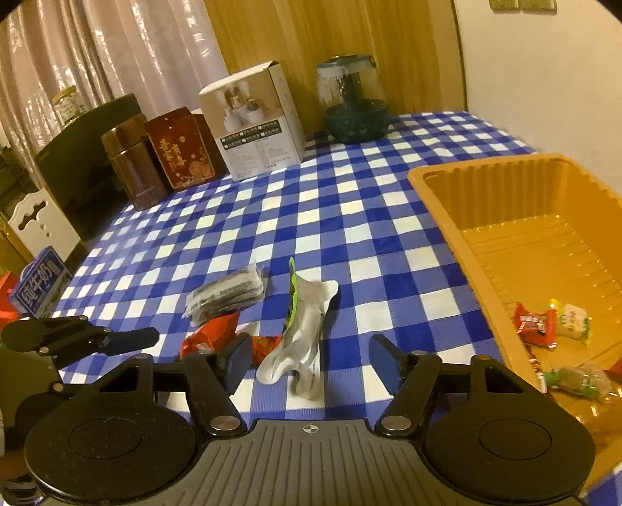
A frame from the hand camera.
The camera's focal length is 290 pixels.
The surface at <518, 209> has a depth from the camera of two hundred fifty millimetres.
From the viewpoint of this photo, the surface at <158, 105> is one thousand two hundred millimetres away.
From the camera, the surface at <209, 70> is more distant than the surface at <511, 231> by eight hundred seventy-seven millimetres.
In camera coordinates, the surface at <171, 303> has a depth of three hundred seven millimetres.
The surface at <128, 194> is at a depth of five hundred thirty-seven millimetres.
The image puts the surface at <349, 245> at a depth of two hundred ninety-nine millimetres.
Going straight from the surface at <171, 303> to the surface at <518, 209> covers four hundred three millimetres.
